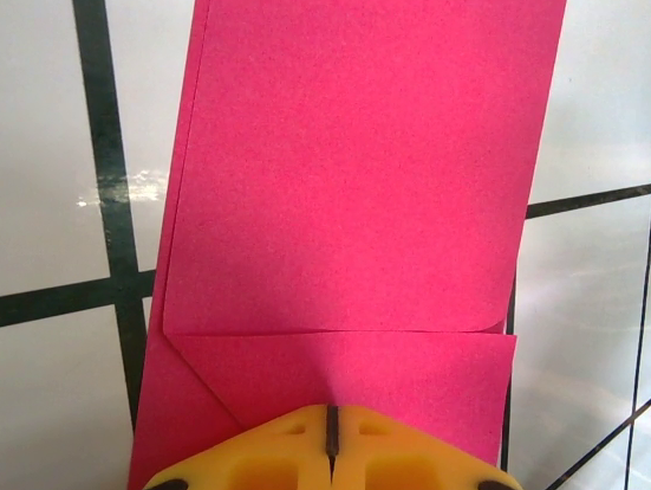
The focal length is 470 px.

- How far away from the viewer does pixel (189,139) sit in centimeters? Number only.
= 7.1
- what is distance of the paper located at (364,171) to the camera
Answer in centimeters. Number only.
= 9.2
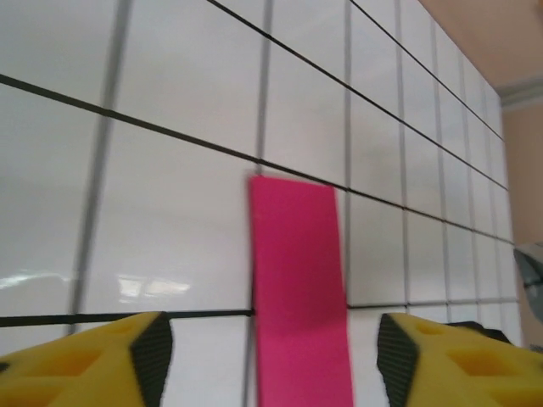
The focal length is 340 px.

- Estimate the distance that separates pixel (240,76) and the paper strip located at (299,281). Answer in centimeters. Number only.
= 15.0
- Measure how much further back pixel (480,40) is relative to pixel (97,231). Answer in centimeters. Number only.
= 40.7
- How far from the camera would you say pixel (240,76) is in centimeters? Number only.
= 23.0
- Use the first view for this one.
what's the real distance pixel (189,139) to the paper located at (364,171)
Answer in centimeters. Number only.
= 3.5
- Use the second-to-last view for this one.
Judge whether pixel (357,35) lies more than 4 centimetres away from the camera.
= Yes.
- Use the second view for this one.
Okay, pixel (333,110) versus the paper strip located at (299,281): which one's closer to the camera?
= paper strip located at (299,281)
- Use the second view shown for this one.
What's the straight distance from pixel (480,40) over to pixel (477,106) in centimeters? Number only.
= 11.3
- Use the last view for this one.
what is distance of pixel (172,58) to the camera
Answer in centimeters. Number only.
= 19.7
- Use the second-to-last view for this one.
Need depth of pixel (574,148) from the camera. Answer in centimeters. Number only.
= 14.1
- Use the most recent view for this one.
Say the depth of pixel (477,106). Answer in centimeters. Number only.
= 56.9
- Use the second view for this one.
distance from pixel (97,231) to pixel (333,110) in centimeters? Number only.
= 21.6
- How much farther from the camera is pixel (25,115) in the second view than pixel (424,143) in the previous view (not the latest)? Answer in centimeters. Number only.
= 4.6
